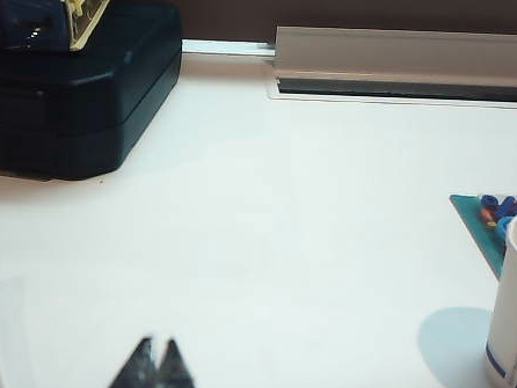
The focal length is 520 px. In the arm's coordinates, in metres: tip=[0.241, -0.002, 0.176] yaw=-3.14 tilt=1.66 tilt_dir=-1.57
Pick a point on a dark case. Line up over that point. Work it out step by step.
Dark case: at (14, 108)
Where the gripper would land: below the image
Offset right in the image ≈ -0.144 m
Offset up in the image ≈ 0.316 m
Image right, in the arm's axes = (cos(yaw), sin(yaw)) = (cos(-3.14), sin(-3.14)) = (-1.000, -0.002)
Image up, in the arm's axes = (-sin(yaw), cos(yaw)) = (0.002, -1.000)
Move = offset right · image right + offset up · image up = -0.144 · (-1.000, -0.002) + 0.316 · (0.002, -1.000) = (0.145, -0.316) m
Target = tip + move = (0.241, -0.002) + (0.145, -0.316) = (0.386, -0.318) m
Length of the move = √(0.145² + (-0.316)²) = 0.348 m
Lined up before moving (within 0.02 m)? 0.348 ≥ 0.02, so no
